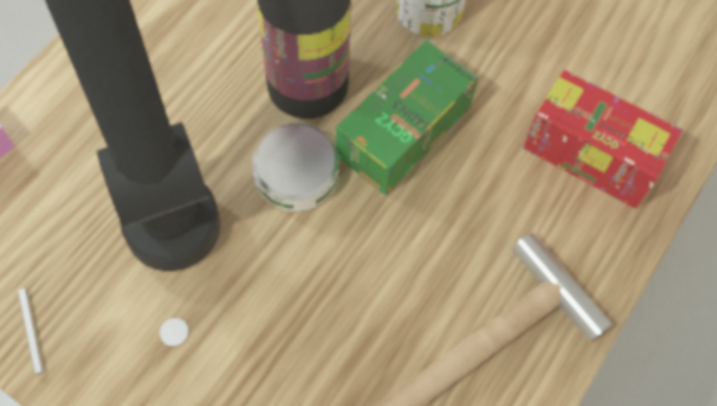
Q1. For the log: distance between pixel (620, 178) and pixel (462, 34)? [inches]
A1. Roughly 9.5 in in a straight line.

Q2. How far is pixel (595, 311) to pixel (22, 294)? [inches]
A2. That's roughly 21.0 in.

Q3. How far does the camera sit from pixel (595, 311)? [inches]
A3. It's about 34.4 in away.

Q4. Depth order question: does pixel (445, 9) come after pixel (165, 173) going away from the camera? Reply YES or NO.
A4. YES

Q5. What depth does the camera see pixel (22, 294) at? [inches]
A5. The depth is 34.8 in.

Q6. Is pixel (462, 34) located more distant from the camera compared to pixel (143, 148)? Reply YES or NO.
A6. YES

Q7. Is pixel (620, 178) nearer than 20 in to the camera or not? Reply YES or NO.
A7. NO

